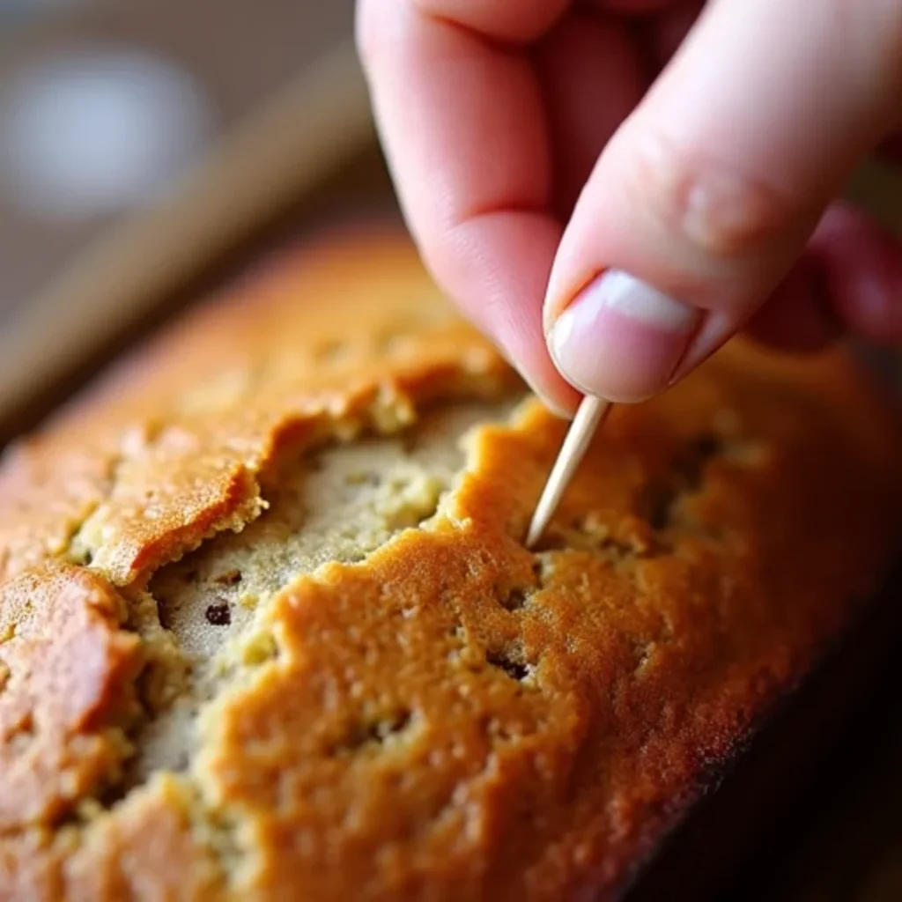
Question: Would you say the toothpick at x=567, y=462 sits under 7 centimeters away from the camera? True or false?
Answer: false

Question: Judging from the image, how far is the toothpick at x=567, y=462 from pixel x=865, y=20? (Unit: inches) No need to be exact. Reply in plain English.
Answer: Straight-line distance, the toothpick at x=567, y=462 to pixel x=865, y=20: 2 inches.

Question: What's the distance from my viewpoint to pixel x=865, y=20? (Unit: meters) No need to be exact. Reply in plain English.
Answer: Measured from the camera, pixel x=865, y=20 is 0.14 meters away.

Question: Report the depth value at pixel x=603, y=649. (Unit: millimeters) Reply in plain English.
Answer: From where the picture was taken, pixel x=603, y=649 is about 172 millimeters away.

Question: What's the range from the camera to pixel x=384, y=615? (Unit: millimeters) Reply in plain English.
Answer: Pixel x=384, y=615 appears at a camera distance of 165 millimeters.

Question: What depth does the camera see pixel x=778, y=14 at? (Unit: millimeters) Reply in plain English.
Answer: In this image, the depth of pixel x=778, y=14 is roughly 143 millimeters.

